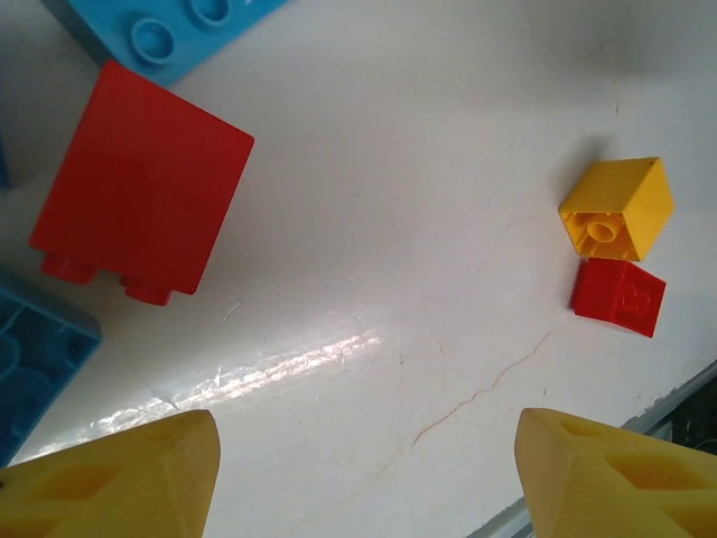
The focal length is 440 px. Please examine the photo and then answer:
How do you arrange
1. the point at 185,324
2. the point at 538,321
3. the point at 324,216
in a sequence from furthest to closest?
the point at 538,321 > the point at 324,216 > the point at 185,324

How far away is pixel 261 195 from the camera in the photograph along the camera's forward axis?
0.13 m

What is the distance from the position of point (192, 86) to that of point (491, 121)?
0.12 metres

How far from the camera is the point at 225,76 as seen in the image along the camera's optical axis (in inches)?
4.89

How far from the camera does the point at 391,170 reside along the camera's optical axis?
0.522 ft

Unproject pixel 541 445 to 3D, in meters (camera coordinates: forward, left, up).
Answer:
(0.081, -0.034, -0.033)

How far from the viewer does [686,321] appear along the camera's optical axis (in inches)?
12.33

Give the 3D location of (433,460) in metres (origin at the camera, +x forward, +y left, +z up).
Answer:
(0.189, -0.032, -0.083)

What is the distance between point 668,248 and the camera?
285mm

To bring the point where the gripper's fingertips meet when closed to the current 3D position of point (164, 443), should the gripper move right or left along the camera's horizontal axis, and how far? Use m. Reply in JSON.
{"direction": "left", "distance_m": 0.035}

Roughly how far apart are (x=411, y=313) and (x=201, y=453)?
0.334 feet

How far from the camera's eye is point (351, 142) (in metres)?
0.15

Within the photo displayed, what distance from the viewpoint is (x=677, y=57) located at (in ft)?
0.86

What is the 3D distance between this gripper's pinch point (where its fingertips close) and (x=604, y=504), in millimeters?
46

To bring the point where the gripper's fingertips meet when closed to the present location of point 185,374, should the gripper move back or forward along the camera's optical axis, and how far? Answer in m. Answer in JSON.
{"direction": "forward", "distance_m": 0.035}

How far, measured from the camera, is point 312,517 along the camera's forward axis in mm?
159

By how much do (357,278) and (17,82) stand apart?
10.7 cm

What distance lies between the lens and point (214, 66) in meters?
0.12

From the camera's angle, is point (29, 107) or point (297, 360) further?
point (297, 360)

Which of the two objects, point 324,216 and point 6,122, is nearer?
point 6,122

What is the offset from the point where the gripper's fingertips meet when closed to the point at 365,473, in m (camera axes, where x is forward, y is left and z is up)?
(0.076, -0.001, -0.045)

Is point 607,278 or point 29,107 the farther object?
point 607,278

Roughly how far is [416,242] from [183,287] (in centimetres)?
9.6

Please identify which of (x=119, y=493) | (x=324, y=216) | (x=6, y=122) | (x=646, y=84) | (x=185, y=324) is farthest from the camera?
(x=646, y=84)

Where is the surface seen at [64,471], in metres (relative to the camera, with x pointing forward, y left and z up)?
(0.069, 0.047, -0.032)

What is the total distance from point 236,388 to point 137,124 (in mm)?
83

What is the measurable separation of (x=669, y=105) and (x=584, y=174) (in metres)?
0.10
